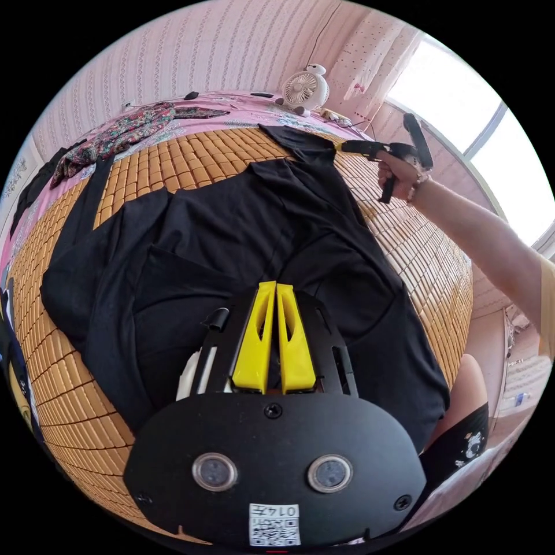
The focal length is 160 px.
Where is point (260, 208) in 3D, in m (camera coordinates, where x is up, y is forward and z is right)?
(0.111, 0.228, -0.029)

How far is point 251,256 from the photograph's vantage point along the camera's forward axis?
193 millimetres

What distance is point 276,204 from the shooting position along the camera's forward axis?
23.9 centimetres

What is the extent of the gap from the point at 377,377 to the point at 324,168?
0.38 meters

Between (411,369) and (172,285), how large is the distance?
0.35m

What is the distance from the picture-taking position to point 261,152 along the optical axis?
30.2 centimetres

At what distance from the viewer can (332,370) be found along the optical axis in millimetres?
64

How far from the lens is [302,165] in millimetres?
275

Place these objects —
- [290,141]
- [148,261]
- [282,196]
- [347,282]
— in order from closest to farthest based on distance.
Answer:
[148,261]
[347,282]
[282,196]
[290,141]

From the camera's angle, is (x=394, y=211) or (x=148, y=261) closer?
(x=148, y=261)

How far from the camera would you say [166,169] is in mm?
225

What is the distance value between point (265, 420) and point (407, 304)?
26.4cm

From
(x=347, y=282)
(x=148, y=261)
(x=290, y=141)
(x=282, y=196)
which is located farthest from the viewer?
(x=290, y=141)

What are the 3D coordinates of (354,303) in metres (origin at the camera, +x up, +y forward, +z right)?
(-0.025, 0.190, 0.093)

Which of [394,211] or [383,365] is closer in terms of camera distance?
[383,365]

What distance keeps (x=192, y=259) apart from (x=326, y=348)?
0.17 metres

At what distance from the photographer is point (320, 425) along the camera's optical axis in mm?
41

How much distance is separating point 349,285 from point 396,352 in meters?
0.12

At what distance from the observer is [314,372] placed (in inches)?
2.52

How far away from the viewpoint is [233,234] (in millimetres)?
201

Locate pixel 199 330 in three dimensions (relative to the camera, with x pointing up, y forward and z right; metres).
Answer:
(-0.042, 0.131, -0.071)

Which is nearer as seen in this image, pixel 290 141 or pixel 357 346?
pixel 357 346

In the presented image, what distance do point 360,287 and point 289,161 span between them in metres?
0.27
